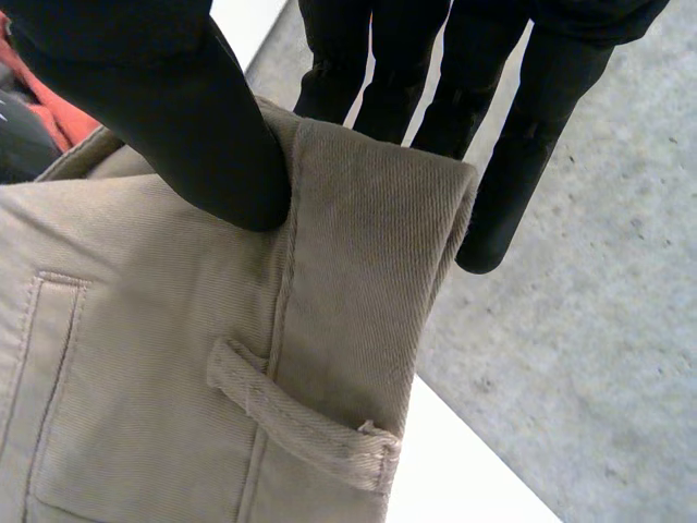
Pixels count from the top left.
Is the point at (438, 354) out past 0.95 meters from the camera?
nope

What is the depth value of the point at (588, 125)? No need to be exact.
The camera sees the point at (588, 125) at a depth of 0.63 meters.

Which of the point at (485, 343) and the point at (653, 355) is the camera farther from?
Of the point at (485, 343) and the point at (653, 355), the one farther from the camera is the point at (485, 343).

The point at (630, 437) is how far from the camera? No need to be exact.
Looking through the camera, the point at (630, 437) is about 0.61 meters away.

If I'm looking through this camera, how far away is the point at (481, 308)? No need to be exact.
Relative to the camera, the point at (481, 308) sits at a depth of 0.71 meters.

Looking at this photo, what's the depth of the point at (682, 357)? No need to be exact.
Measured from the camera, the point at (682, 357) is 0.58 meters away.

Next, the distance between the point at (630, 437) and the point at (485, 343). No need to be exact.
Straight-line distance, the point at (630, 437) to the point at (485, 343): 0.23 meters.

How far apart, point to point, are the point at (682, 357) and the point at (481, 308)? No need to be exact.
In the real scene, the point at (682, 357) and the point at (481, 308) are separated by 0.27 meters, point to point.

